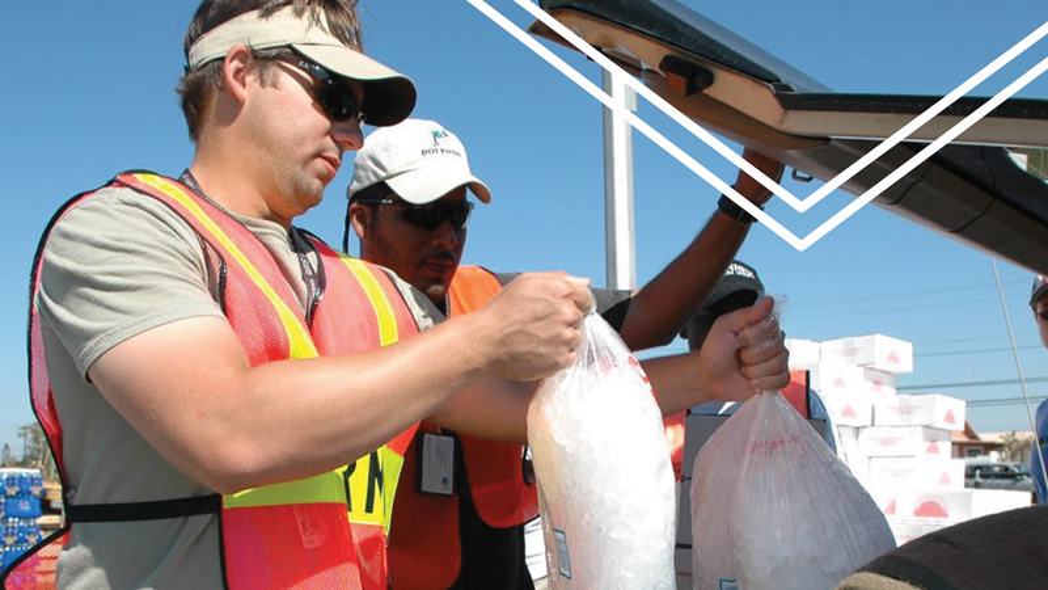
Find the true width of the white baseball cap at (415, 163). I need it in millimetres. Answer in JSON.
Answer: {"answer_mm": 149}
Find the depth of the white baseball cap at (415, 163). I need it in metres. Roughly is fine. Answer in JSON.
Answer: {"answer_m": 2.77}
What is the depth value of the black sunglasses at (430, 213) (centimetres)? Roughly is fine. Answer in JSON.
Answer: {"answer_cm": 276}
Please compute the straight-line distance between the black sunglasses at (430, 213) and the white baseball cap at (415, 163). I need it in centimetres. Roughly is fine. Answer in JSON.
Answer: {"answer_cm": 9}
